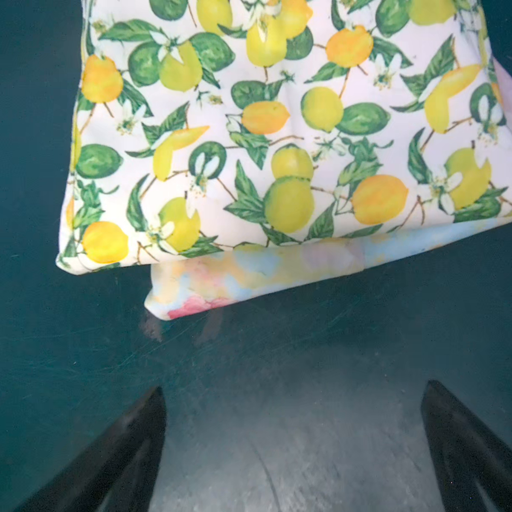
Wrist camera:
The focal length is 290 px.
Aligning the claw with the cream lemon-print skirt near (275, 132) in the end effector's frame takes 0.010 m to the left and 0.072 m up.
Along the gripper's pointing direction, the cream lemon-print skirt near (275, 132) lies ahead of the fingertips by 0.083 m.
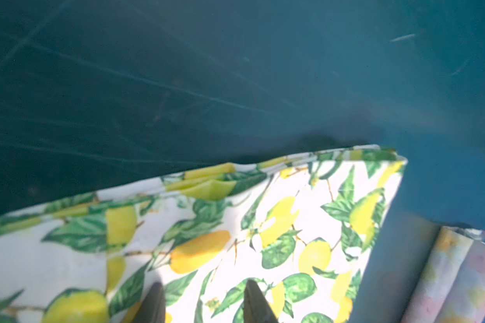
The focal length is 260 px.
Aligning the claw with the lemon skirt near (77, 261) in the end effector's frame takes 0.034 m to the left and 0.027 m up.
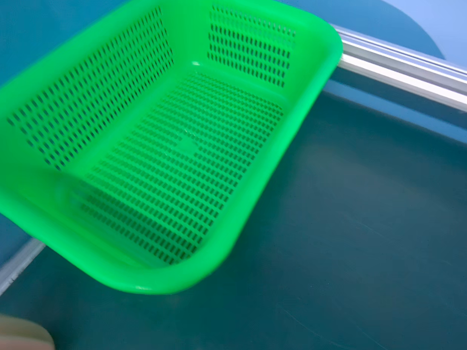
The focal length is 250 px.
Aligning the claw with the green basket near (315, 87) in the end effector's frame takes 0.080 m to the right and 0.073 m up.
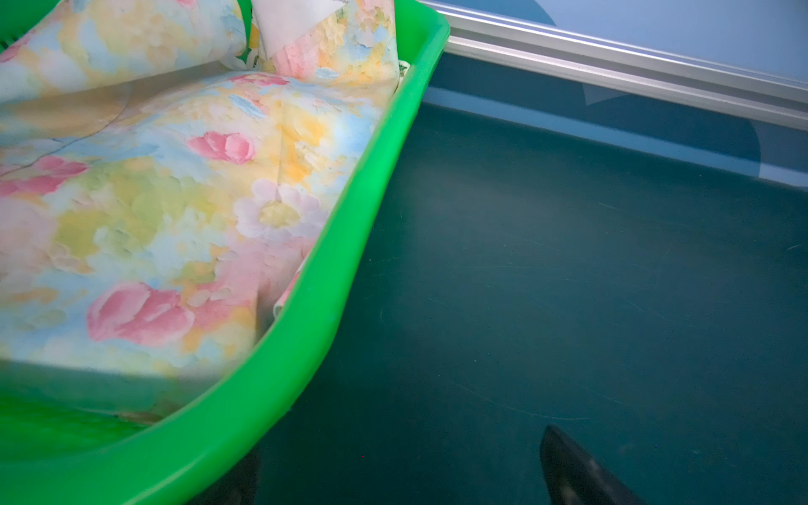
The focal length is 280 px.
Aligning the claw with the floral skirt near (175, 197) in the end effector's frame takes 0.105 m to the left and 0.054 m up.
